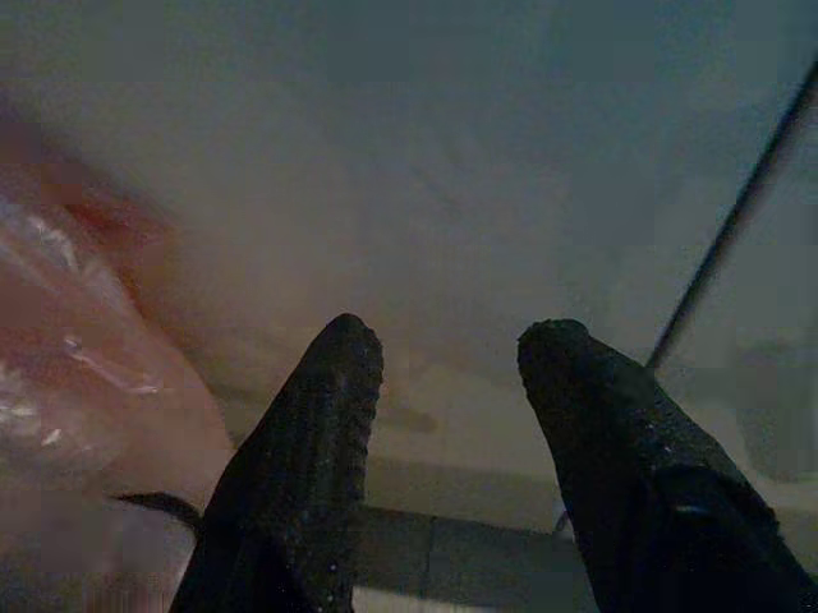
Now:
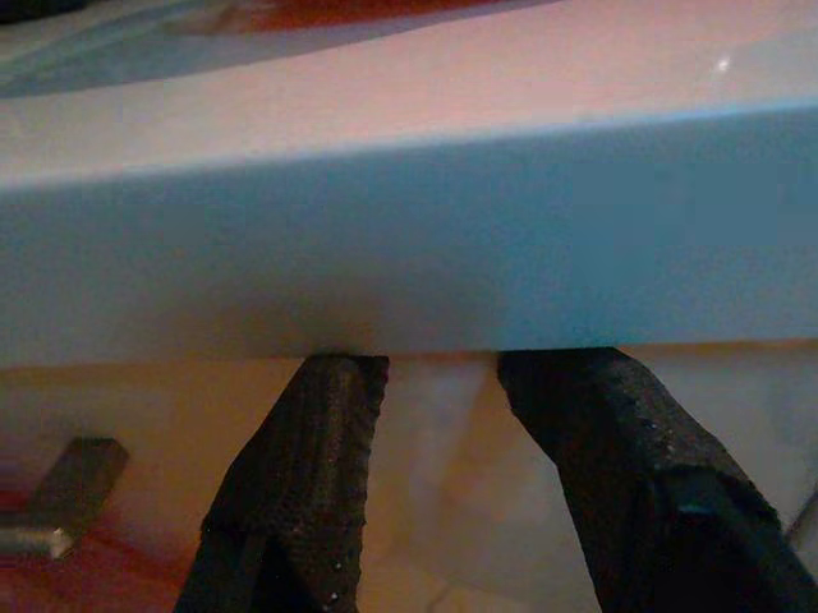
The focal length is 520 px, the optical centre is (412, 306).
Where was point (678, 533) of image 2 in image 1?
on the gripper
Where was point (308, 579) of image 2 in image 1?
on the gripper
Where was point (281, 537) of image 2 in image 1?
on the gripper
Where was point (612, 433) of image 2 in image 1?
on the gripper
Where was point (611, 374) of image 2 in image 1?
on the gripper
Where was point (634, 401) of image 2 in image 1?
on the gripper
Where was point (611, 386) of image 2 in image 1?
on the gripper
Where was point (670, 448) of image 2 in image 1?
on the gripper
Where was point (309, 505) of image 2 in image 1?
on the gripper
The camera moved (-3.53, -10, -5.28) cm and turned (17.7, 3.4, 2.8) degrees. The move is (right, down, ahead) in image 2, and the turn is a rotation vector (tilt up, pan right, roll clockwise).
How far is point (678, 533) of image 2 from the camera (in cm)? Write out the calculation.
In image 1: it moves with the camera, so can't triangulate
Estimated depth ≈ 5.7 cm
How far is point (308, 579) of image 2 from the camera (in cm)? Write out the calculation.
In image 1: it moves with the camera, so can't triangulate
Estimated depth ≈ 5.8 cm
